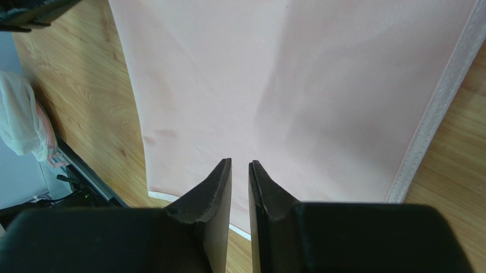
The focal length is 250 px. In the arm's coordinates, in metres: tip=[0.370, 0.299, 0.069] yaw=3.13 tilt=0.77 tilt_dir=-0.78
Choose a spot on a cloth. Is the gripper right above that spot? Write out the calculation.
Cloth: pixel (299, 84)
Going straight down, the gripper lands at: (277, 137)
Error right in the image ≈ 0.016 m
Error up in the image ≈ 0.042 m
Image right, in the arm's axes = (cos(yaw), sin(yaw)) = (cos(3.13), sin(3.13)) = (-1.000, 0.012)
Image up, in the arm's axes = (-sin(yaw), cos(yaw)) = (-0.012, -1.000)
Move = error right × image right + error up × image up = 0.016 × (-1.000, 0.012) + 0.042 × (-0.012, -1.000) = (-0.017, -0.042) m
New position = tip + move = (0.370, 0.299) + (-0.017, -0.042) = (0.353, 0.257) m
Distance to move = √((-0.017)² + (-0.042)²) = 0.045 m
Lined up (within 0.02 m)? 0.045 ≥ 0.02, so no
